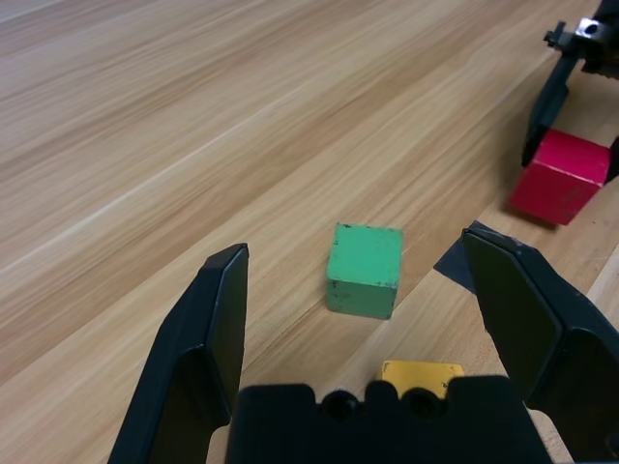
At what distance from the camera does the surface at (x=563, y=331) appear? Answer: 3.1 inches
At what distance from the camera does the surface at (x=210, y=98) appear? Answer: 14.9 inches
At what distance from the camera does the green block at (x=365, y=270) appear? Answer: 8.4 inches
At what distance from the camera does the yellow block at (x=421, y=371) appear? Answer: 7.2 inches
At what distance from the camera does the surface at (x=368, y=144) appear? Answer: 13.1 inches
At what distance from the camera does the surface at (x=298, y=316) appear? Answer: 9.4 inches
